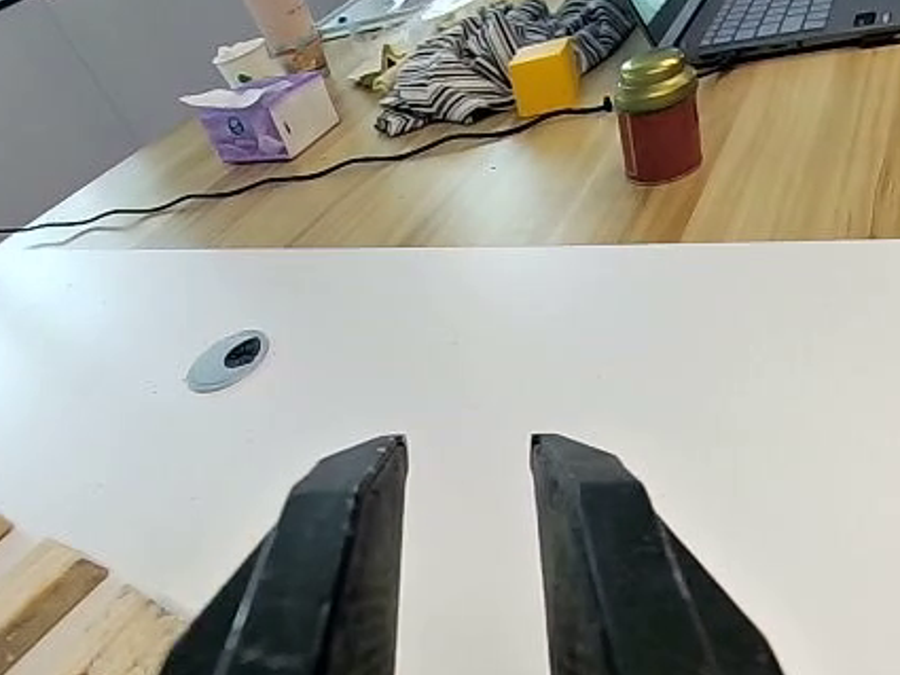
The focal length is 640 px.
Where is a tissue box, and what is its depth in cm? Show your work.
Location: (263, 121)
Edges: (207, 133), (333, 107)
Size in the image = sqrt((333 - 207)^2 + (133 - 107)^2) = 129 px
Actual size: about 15.6 cm
Distance from the camera = focal length * actual size / size in the image = 640 * 15.6 / 129 = 77.4 cm
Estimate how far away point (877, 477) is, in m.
0.232
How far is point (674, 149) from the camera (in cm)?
42.8
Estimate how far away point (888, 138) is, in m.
0.399
